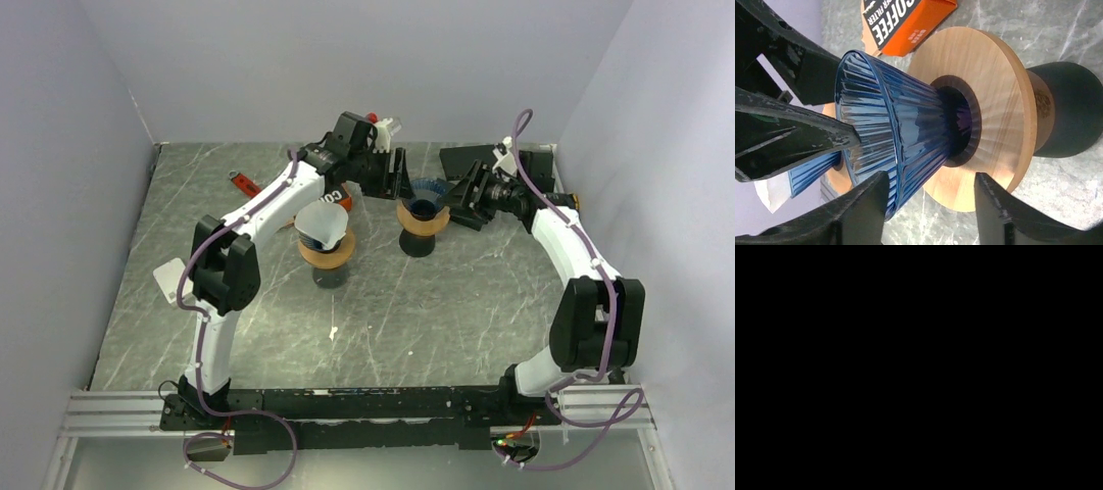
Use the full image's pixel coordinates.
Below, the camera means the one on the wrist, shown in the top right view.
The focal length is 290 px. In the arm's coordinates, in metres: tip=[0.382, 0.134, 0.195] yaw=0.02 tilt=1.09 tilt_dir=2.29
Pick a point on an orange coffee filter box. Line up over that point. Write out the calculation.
Orange coffee filter box: at (905, 11)
Going straight down, the gripper lands at: (932, 177)
Error right in the image ≈ -0.222 m
Error up in the image ≈ 0.156 m
Image right, in the arm's axes = (cos(yaw), sin(yaw)) = (cos(0.02), sin(0.02)) = (1.000, 0.020)
Image up, in the arm's axes = (-sin(yaw), cos(yaw)) = (-0.020, 1.000)
Move = error right * image right + error up * image up = -0.222 * (1.000, 0.020) + 0.156 * (-0.020, 1.000) = (-0.225, 0.152) m
New position = tip + move = (0.382, 0.134) + (-0.225, 0.152) = (0.157, 0.286) m
Length of the move = sqrt((-0.225)^2 + 0.152^2) = 0.272 m
Already lined up (within 0.02 m)? 0.272 >= 0.02, so no
